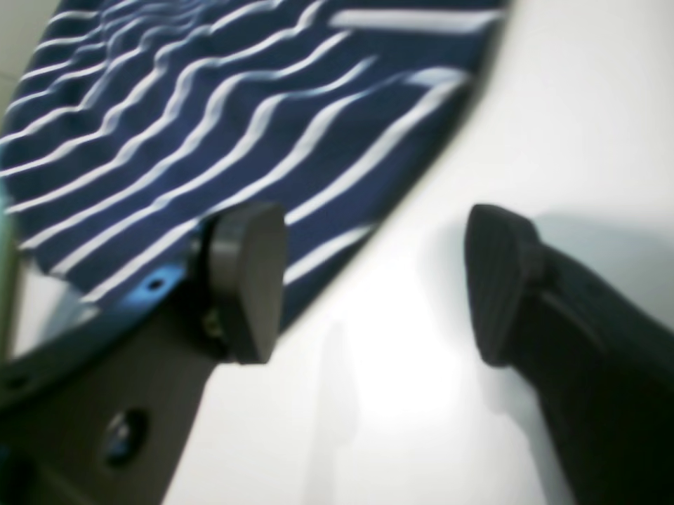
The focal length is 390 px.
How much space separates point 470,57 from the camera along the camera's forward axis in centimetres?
15.6

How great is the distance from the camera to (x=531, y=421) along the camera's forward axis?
119 millimetres

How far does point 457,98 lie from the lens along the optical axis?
157 mm

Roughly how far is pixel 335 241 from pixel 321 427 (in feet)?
0.280

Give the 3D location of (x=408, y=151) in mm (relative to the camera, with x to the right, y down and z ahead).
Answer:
(32, -44, 168)

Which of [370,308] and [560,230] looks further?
[370,308]

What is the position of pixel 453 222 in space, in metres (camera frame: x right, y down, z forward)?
(0.046, -0.012, 0.148)

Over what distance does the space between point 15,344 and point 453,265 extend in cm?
62.5

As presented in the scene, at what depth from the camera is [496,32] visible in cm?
15.1

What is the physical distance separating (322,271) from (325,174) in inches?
1.98

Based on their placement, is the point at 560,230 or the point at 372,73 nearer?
the point at 560,230

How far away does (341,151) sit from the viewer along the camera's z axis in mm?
193

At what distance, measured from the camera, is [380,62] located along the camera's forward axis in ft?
0.620

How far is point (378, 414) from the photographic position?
15.7 centimetres

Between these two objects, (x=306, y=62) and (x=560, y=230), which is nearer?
(x=560, y=230)

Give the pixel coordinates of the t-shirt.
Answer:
[215, 126]

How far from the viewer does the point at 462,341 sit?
138 millimetres

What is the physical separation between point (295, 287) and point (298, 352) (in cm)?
3.2
